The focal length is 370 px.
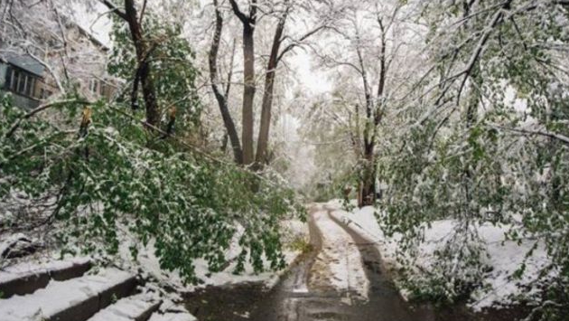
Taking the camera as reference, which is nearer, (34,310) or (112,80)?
(34,310)

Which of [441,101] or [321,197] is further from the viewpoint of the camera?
[321,197]

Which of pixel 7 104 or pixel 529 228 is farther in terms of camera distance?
pixel 529 228

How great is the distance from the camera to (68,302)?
4.30 m

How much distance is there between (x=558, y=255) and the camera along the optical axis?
3.68m

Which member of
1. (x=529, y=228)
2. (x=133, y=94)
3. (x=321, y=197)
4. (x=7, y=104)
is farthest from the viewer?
(x=321, y=197)

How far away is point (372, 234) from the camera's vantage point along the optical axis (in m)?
14.8

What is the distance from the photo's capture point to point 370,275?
8575 mm

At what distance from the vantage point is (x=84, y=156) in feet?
13.1

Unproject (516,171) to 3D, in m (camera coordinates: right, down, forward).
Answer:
(3.12, 0.15, 4.74)

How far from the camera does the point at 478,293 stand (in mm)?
6278

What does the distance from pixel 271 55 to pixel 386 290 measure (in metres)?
8.08

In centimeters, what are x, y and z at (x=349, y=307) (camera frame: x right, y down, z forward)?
(112, 253, 636)

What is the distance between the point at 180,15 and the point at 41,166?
8095mm

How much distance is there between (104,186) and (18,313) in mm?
1439

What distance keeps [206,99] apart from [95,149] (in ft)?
38.0

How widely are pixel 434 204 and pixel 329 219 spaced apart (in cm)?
1803

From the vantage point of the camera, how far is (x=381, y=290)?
7.37 meters

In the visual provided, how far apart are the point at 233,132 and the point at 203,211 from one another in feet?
20.2

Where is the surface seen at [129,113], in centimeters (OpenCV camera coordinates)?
(-188, -58, 461)

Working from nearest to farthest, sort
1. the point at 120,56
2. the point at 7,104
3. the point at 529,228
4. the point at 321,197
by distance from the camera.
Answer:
1. the point at 7,104
2. the point at 529,228
3. the point at 120,56
4. the point at 321,197

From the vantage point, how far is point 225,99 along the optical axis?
1150 cm

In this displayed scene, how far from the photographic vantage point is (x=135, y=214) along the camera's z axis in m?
4.22
